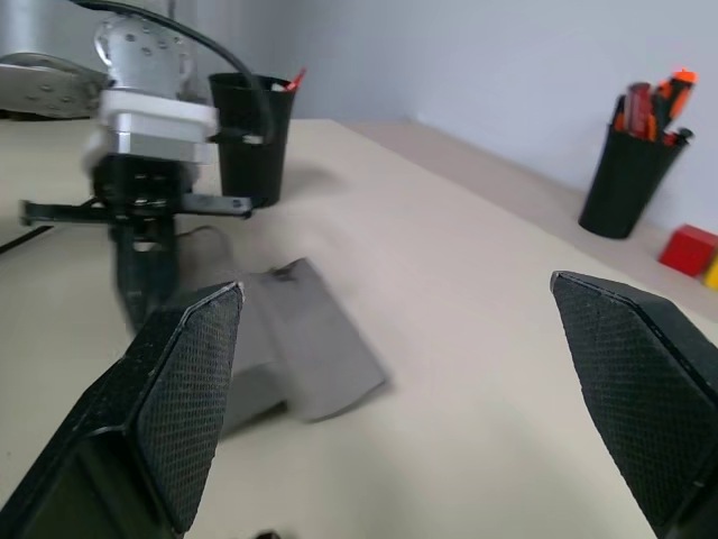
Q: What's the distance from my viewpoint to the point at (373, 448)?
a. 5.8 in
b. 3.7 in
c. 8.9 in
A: c.
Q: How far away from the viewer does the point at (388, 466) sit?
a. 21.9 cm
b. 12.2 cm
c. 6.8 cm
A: a.
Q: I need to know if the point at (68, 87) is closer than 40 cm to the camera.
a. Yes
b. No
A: a.
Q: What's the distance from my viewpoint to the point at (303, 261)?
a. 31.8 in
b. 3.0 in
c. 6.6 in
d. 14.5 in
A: d.
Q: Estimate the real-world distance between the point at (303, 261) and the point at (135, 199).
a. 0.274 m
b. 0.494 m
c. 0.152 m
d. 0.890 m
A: c.
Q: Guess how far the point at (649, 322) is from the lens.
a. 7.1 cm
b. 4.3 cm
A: a.
